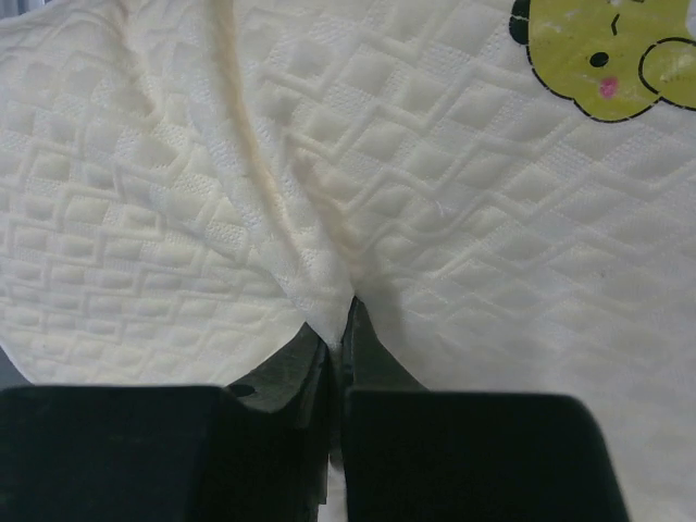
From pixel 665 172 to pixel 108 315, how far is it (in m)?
0.18

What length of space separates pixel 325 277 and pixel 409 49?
6.4 centimetres

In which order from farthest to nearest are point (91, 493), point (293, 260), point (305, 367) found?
point (293, 260), point (305, 367), point (91, 493)

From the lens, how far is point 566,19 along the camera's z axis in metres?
0.10

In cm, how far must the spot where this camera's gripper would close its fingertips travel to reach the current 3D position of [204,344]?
5.4

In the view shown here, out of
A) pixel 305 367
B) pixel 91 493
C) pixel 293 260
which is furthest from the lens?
pixel 293 260

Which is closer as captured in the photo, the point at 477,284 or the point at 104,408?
the point at 104,408

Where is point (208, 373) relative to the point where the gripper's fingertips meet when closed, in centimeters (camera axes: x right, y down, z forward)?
(-5.2, 2.5, 1.4)

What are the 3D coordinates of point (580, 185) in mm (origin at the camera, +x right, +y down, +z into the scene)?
(58, -19, 110)

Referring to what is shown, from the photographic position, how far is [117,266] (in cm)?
14.7

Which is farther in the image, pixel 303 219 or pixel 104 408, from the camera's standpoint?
pixel 303 219

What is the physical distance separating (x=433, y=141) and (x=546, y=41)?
0.113ft

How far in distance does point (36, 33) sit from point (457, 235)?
137 mm

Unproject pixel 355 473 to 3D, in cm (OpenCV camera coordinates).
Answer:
(0.0, 1.6, 3.1)

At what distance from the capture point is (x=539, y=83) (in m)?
0.10

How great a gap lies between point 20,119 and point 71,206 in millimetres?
29

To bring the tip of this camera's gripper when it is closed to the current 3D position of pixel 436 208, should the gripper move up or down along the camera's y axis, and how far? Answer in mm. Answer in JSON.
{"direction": "up", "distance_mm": 32}

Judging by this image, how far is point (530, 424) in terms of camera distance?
0.03 m

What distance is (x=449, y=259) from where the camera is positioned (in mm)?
125

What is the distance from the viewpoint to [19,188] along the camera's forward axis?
0.14 m

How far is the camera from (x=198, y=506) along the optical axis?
0.03m

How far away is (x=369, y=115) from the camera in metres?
0.11

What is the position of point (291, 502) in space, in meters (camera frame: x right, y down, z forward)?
(-0.010, 0.038, 0.066)

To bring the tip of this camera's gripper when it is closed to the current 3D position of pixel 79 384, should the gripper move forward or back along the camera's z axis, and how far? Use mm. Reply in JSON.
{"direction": "forward", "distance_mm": 34}

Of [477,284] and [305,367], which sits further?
[477,284]

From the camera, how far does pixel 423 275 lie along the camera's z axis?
12.9 cm

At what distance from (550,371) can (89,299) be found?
0.527ft
